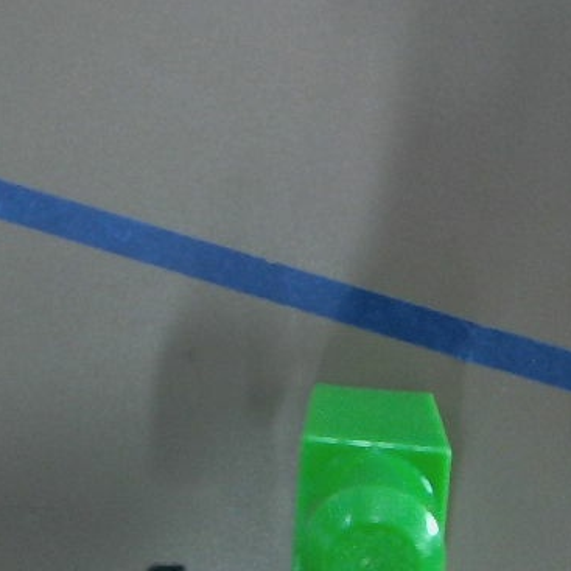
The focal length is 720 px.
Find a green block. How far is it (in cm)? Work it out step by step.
Location: (375, 450)
Endpoints: (298, 476), (449, 486)
Apparent size = √((449 − 298)² + (486 − 476)²) = 151 px
Physical size ≈ 3.1 cm
Depth = focal length × physical size ÷ apparent size = 720 × 3.1 ÷ 151 = 14.8 cm
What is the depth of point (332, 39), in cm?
18.3
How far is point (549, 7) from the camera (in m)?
0.180
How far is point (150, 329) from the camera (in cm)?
18.8
